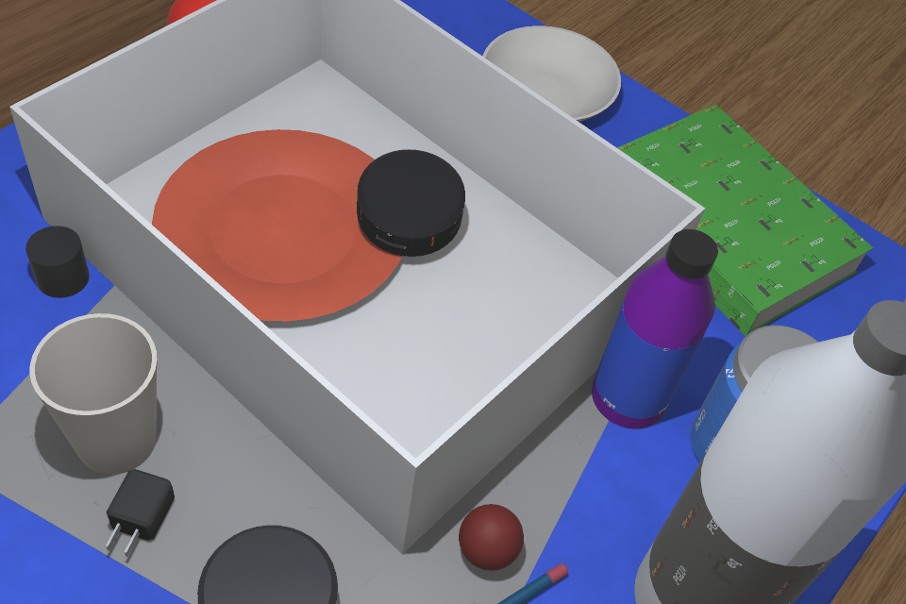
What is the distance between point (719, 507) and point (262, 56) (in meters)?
0.573

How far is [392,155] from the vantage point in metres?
0.852

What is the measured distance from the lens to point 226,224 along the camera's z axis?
860mm

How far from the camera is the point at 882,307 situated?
476mm

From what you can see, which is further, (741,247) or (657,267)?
(741,247)

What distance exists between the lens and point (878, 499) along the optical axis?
511mm

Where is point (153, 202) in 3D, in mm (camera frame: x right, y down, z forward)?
(-244, -81, 871)

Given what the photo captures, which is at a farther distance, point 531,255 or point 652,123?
point 652,123

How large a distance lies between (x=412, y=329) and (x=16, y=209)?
33.4 centimetres

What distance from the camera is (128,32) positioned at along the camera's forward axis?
3.670 ft

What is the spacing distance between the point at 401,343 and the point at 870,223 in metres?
1.698

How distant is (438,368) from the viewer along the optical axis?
31.57 inches

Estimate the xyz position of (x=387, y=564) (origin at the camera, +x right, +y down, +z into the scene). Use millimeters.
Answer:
(-43, 174, 707)

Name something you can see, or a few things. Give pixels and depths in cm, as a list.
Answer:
- can (410, 202): 83.0 cm
- plug (139, 507): 68.6 cm

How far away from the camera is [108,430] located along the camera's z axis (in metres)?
0.667

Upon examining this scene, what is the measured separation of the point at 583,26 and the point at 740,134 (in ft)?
5.440

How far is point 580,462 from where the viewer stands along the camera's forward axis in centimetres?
76.9
